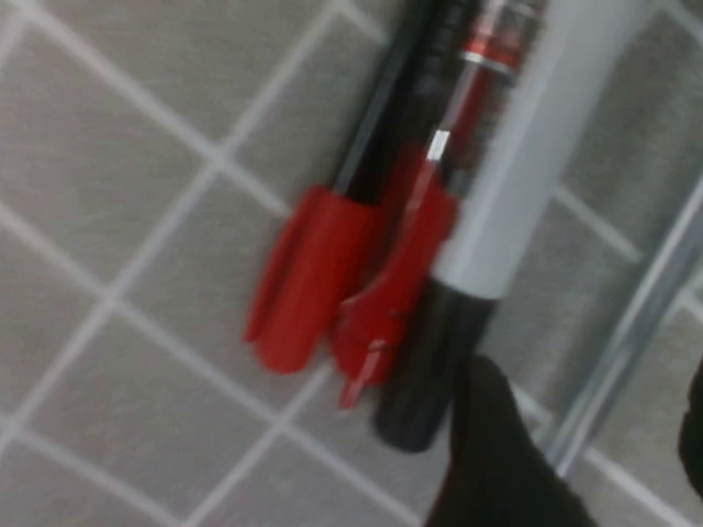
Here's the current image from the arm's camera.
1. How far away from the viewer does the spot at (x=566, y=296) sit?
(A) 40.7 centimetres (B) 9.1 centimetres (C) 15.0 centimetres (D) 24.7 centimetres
(C) 15.0 centimetres
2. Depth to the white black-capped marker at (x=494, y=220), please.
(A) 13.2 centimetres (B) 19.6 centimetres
(A) 13.2 centimetres
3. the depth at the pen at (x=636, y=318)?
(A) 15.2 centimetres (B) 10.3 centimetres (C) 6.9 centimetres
(A) 15.2 centimetres
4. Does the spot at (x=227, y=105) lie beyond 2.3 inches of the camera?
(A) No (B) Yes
(B) Yes
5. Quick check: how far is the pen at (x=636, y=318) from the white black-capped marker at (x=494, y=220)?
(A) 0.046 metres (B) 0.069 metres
(A) 0.046 metres
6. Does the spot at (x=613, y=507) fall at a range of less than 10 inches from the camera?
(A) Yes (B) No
(A) Yes
